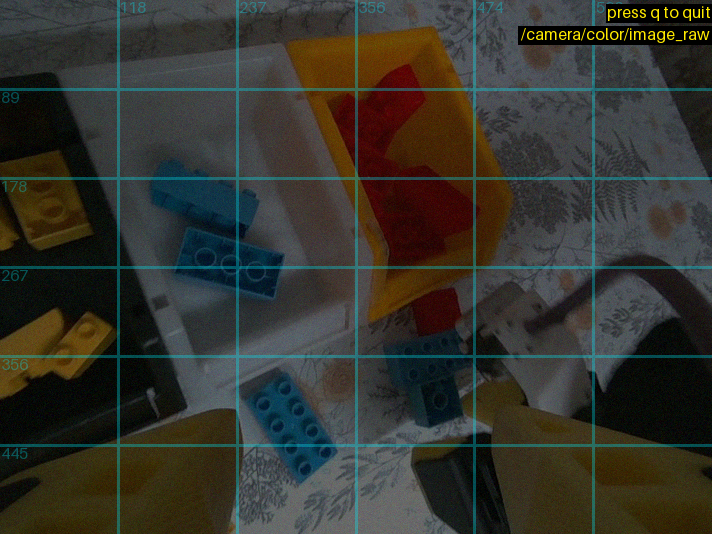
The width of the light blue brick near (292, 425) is 3.1 cm.
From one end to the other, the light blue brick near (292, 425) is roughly 6.5 cm.
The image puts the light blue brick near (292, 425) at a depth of 27.5 cm.
